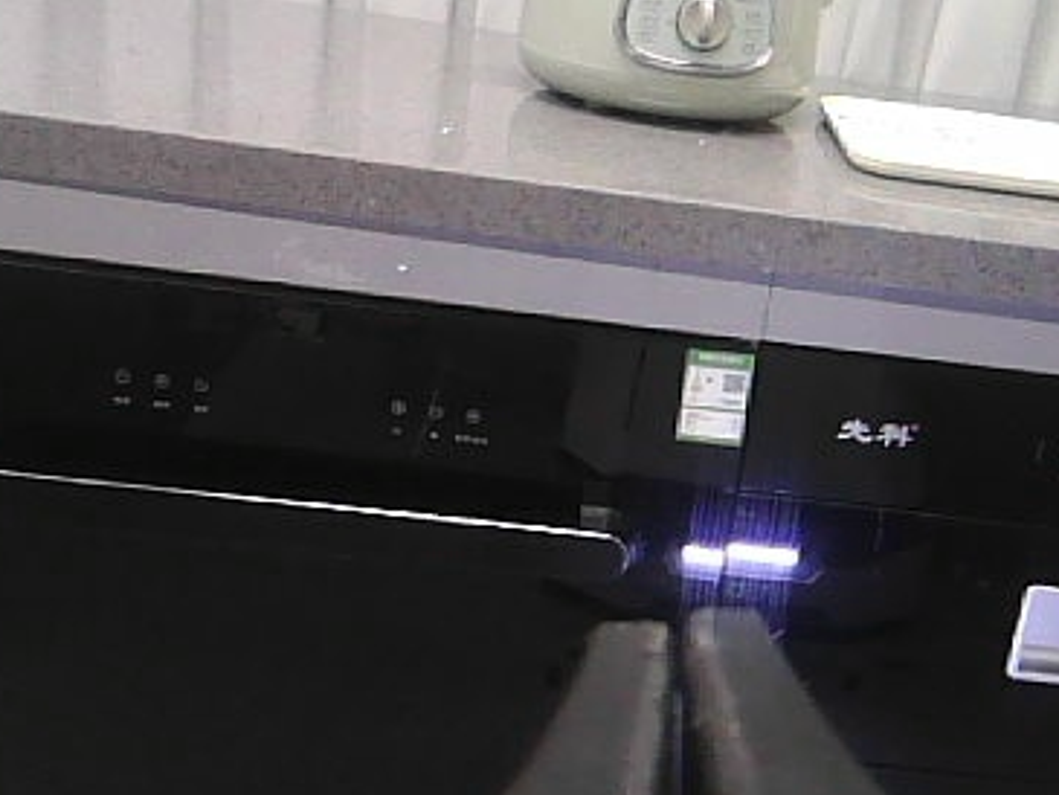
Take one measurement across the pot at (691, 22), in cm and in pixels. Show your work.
Actual size ≈ 23.0 cm
Opposite edges: (526, 2), (817, 38)
Apparent size = sqrt((817 - 526)^2 + (38 - 2)^2) = 293 px
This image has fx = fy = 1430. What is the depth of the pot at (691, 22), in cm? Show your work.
Depth = focal length * actual size / apparent size = 1430 * 23.0 / 293 = 112.3 cm
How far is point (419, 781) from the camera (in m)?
1.037
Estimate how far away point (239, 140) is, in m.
0.882
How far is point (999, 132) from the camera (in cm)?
125.4
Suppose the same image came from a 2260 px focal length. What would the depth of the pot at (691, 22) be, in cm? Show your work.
Depth = focal length * actual size / apparent size = 2260 * 23.0 / 293 = 177.4 cm
